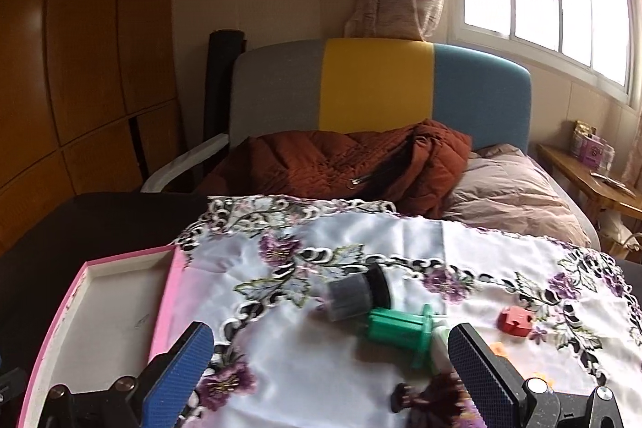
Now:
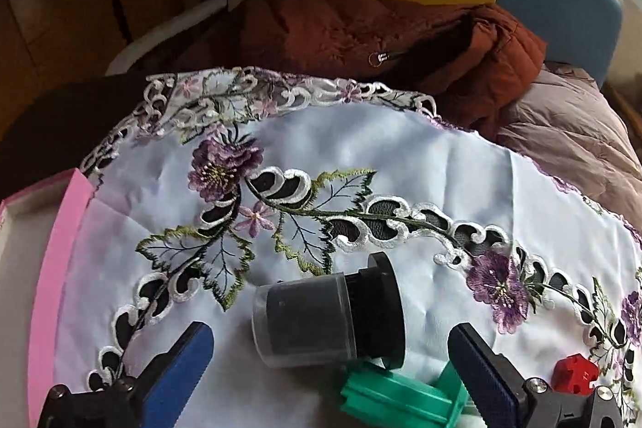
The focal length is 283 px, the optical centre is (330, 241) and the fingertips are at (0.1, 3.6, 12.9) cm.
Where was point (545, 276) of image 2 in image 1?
[474, 276]
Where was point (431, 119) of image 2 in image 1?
[392, 215]
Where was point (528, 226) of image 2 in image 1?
[457, 254]
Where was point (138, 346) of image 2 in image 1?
[244, 334]
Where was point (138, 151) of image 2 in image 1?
[216, 242]
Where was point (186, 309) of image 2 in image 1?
[278, 309]
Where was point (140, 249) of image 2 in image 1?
[236, 289]
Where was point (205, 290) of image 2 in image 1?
[287, 300]
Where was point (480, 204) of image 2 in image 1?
[424, 249]
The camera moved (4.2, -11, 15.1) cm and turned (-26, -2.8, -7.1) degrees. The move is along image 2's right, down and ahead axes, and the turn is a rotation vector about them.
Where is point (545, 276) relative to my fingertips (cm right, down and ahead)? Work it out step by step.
Match in image 1: (474, 276)
Lens distortion: large, but it mostly cancels out here
Corrected for the turn = (474, 276) rotated by (26, 2.8, 7.1) degrees = (500, 164)
Parallax in y = 164 - 276 = -112 px
Pixels from centre = 164 - 241 = -77 px
Depth = (focal length × move down - pixels from centre × move ahead) / parallax = (283 × (-11) - (-77) × 15.1) / (-112) = (-3113 - (-1162.7)) / (-112) = -1950.3 / (-112) = 17.4 cm
Right of the camera ≈ 17.0 cm
Down from the camera ≈ 2.7 cm
Offset = (right, down, depth) - fingertips = (17.0, 2.7, 17.4) - (0.1, 3.6, 12.9) = (16.9, -0.9, 4.5) cm
If I closed now, would that point be between the fingertips? no
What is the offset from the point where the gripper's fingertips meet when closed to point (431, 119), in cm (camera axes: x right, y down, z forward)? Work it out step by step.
Match in image 1: (392, 215)
Lens distortion: too large to triangulate
Depth by eye ≈ 25.0 cm
Right of the camera ≈ 10.1 cm
Down from the camera ≈ -12.2 cm
Offset = (right, down, depth) - fingertips = (10.1, -12.2, 25.0) - (0.1, 3.6, 12.9) = (10.0, -15.8, 12.1) cm
If I closed now, would that point be between the fingertips? no
